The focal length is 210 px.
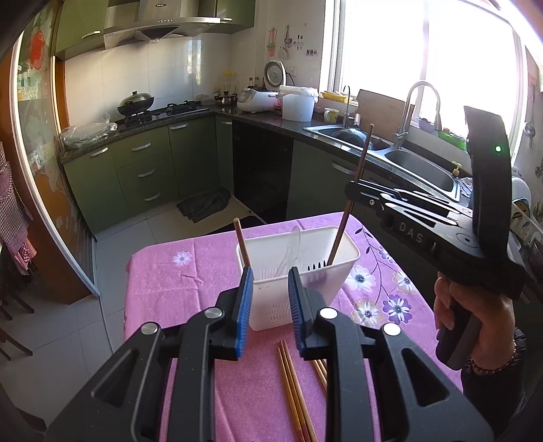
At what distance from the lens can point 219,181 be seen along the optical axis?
1934 mm

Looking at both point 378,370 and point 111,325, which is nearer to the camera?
point 378,370

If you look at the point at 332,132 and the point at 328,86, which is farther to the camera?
the point at 328,86

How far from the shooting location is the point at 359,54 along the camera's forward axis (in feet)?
3.405

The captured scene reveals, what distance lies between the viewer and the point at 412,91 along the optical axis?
2.363 ft

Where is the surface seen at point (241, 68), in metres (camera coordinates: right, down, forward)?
(-0.288, -1.557, 1.682)

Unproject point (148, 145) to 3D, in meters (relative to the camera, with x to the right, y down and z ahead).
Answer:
(-0.906, -0.576, 1.292)

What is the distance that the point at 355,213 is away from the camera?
0.877 metres

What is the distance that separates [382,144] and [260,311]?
1.075m

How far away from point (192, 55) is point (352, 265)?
228.8 centimetres

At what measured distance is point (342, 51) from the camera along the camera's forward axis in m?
1.117

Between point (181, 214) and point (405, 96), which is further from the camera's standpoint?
point (181, 214)

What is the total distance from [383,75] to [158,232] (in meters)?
2.055

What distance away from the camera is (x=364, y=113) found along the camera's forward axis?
3.594 ft

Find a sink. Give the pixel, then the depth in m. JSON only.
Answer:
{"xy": [417, 163], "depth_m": 0.870}

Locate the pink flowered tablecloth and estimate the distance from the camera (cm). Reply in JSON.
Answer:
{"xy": [190, 282], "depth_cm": 37.6}

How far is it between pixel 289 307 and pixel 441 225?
21.7 cm

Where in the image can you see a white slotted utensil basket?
[336,262]

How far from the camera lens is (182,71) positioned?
5.005 feet

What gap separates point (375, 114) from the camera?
1.046 metres

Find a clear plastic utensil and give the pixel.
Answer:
[292, 248]
